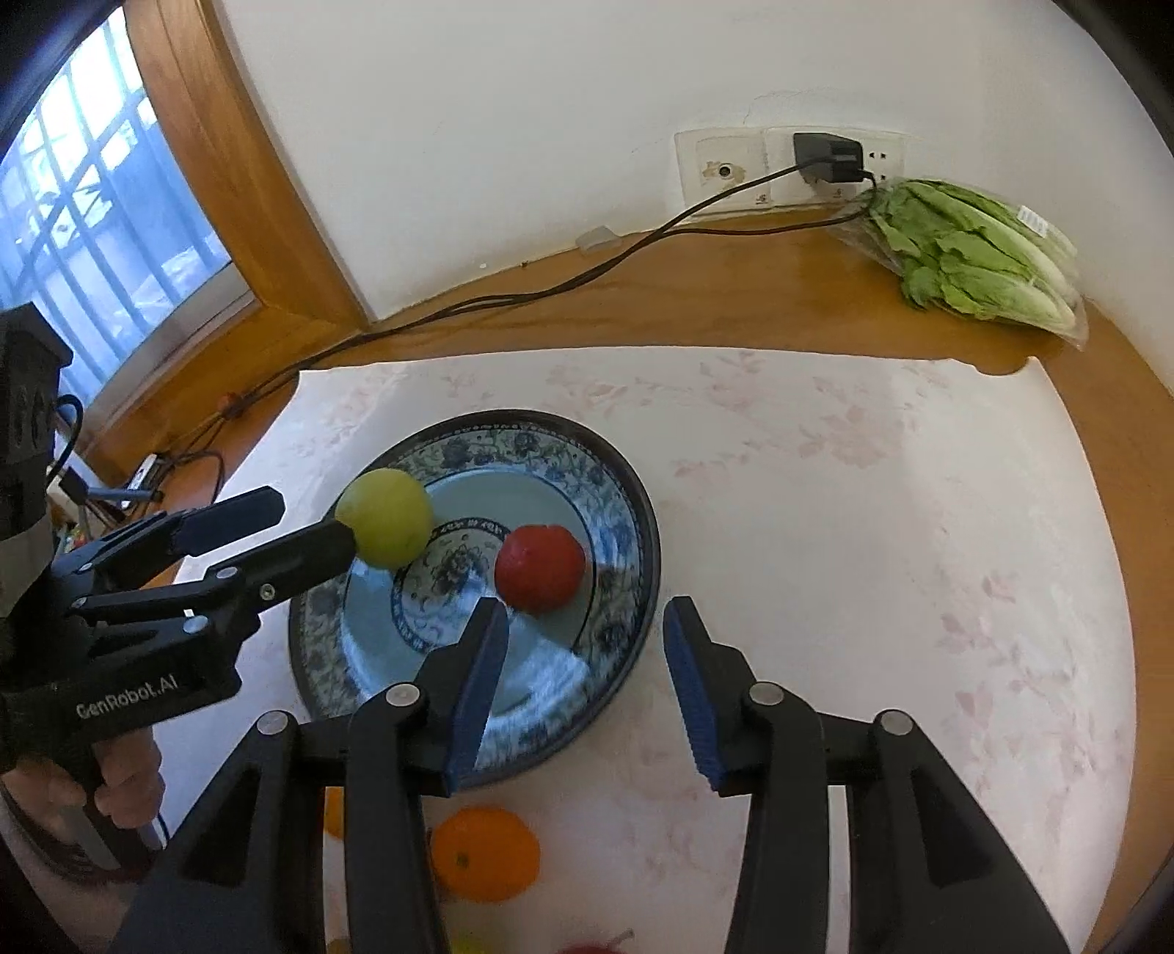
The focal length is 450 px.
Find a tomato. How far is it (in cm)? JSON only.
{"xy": [540, 567], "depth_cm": 15.5}
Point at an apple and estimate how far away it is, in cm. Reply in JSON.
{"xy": [384, 518], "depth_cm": 17.5}
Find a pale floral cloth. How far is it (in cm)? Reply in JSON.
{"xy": [844, 529], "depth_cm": 16.3}
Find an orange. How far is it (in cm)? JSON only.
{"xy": [485, 853], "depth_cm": 10.1}
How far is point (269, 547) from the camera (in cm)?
11.0
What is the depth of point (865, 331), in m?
0.237
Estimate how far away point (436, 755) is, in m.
0.065
